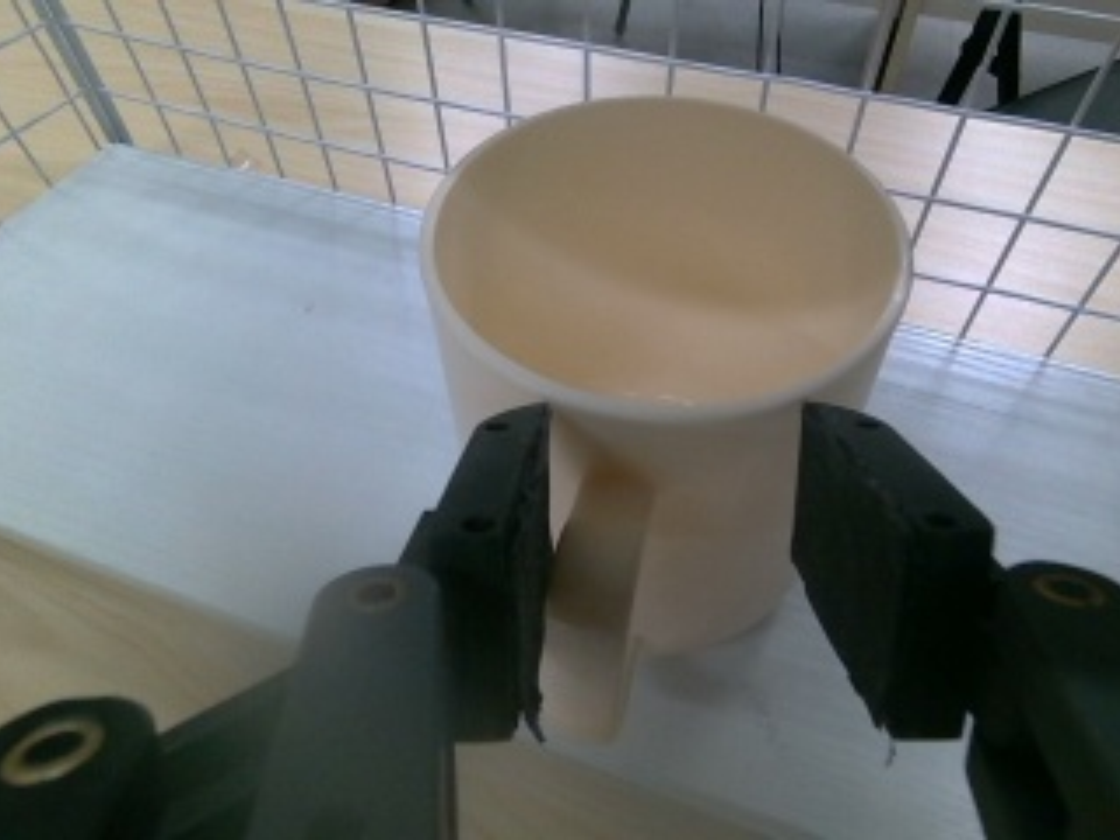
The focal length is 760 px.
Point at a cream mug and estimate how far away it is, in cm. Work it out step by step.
Location: (628, 236)
Opposite edges: (614, 100), (765, 614)
Apparent size = √((765 - 614)² + (614 - 100)²) = 536 px
Physical size ≈ 11.5 cm
Distance from the camera = focal length · physical size / apparent size = 760 · 11.5 / 536 = 16.3 cm
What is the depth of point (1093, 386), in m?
0.227
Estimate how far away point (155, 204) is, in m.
0.286
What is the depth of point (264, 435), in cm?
21.5
